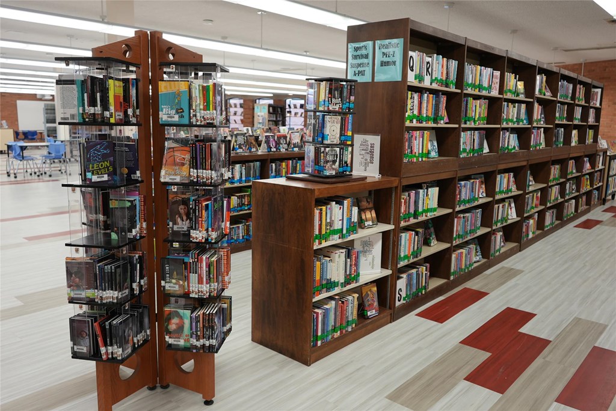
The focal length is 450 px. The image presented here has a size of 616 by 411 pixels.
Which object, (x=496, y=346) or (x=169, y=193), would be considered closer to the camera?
(x=169, y=193)

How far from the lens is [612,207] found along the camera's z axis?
10516 millimetres

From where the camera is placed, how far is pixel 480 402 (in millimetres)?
2959

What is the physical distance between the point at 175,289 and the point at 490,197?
4321 millimetres

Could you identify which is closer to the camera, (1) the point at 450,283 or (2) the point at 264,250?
(2) the point at 264,250

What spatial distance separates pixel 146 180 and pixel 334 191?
134 cm

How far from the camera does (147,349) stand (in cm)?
297

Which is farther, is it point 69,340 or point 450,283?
point 450,283

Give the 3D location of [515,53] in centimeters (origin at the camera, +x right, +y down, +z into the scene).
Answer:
(259, -190, 562)

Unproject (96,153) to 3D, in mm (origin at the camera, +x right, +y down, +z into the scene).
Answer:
(-1166, -287, 2484)

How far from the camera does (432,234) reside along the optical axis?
4.85m

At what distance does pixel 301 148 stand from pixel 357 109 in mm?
3109

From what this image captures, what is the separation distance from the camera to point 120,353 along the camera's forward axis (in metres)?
2.60

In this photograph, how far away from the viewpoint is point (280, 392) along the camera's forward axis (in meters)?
3.05

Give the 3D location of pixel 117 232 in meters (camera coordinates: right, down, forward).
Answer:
(-1.12, 0.16, 2.64)

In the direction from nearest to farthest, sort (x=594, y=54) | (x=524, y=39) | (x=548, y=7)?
(x=548, y=7), (x=524, y=39), (x=594, y=54)

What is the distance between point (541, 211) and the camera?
754cm

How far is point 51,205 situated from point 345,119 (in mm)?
7970

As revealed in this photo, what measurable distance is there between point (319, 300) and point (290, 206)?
2.75 ft

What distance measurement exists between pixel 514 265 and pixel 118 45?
536 centimetres

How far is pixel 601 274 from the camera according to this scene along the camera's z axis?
5.69m

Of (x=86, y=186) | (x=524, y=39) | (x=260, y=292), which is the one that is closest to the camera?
(x=86, y=186)

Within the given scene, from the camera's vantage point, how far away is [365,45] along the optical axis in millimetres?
3973
